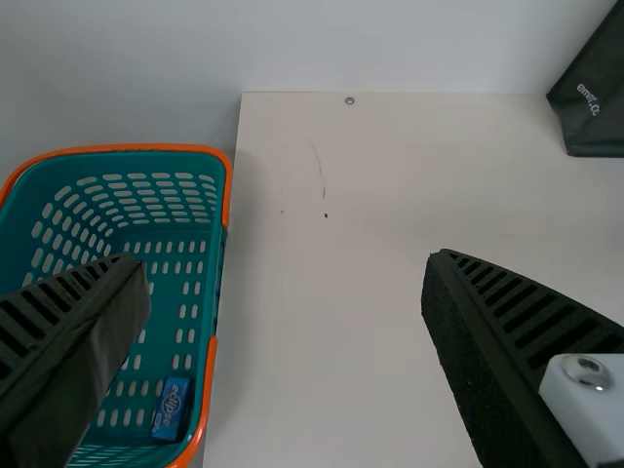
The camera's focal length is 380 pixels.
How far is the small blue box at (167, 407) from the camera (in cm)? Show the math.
Real span ≈ 3.7 cm
Endpoints: (157, 405), (183, 411)
Span in pixels = √((183 - 157)² + (411 - 405)²) = 27 px
Depth = focal length · real span / span in pixels = 380 · 3.7 / 27 = 52.1 cm
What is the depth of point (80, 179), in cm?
52.4
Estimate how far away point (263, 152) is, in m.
0.551
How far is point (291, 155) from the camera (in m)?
0.548
